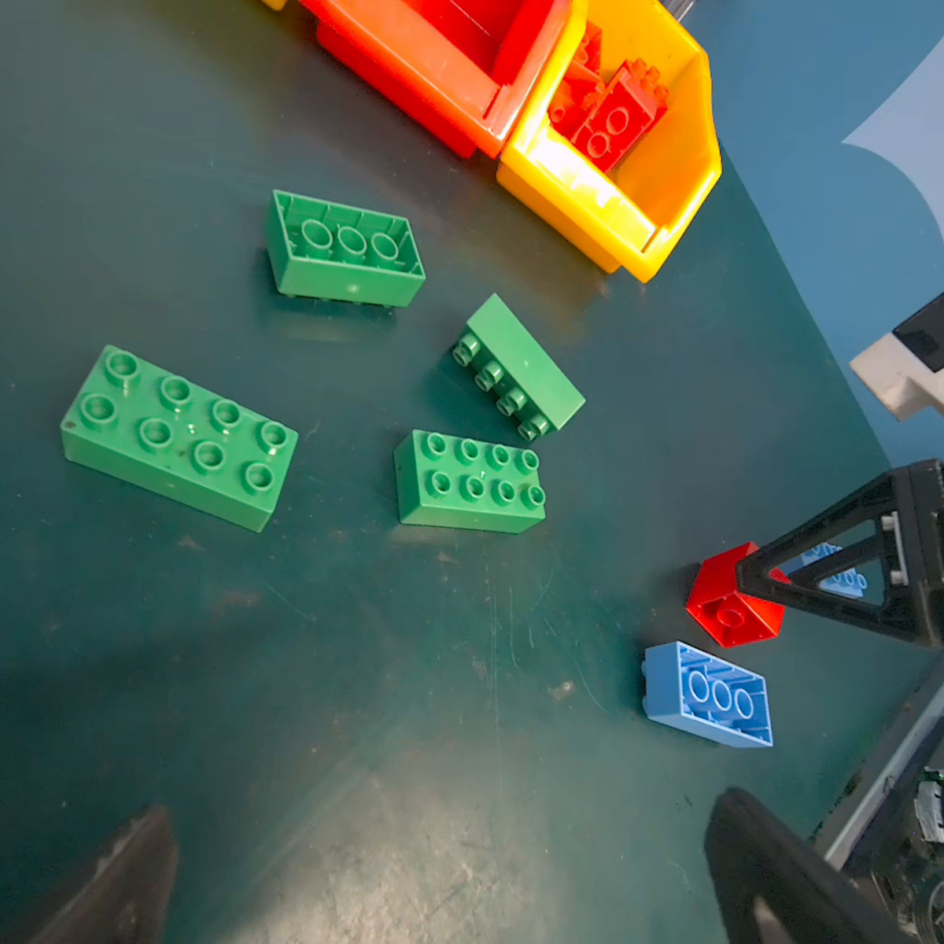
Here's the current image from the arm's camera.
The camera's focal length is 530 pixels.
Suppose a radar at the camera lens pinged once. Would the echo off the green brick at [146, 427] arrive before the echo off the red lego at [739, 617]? Yes.
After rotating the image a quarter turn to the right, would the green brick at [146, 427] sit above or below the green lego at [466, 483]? Above.
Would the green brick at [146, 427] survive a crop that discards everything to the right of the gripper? Yes.
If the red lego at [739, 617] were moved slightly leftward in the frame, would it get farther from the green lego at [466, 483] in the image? No.
